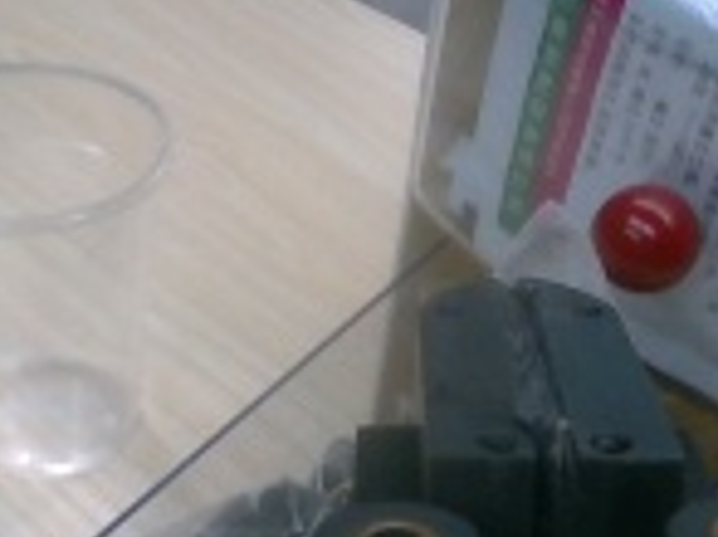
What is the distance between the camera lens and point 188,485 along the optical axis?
0.21 metres

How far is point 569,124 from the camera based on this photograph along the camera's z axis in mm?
179

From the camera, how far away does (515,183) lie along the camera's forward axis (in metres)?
0.19

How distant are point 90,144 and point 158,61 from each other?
20.2cm

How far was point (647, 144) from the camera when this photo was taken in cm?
16.9

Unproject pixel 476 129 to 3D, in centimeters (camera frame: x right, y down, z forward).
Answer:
(2.2, -2.6, 19.8)

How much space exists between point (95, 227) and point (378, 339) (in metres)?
0.07

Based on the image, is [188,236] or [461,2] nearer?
[461,2]

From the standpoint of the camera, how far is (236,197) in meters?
0.40

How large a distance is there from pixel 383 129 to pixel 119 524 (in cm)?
27.9

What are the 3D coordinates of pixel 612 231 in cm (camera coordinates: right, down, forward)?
(4.0, -0.6, 16.6)

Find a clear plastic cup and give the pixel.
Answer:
(17, 261)

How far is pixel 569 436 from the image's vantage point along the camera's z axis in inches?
3.30

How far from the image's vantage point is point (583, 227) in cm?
18.4

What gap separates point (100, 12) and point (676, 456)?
0.46m

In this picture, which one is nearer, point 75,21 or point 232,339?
point 232,339

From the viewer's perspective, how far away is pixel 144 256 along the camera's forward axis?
0.838ft

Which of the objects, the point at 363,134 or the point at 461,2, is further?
the point at 363,134
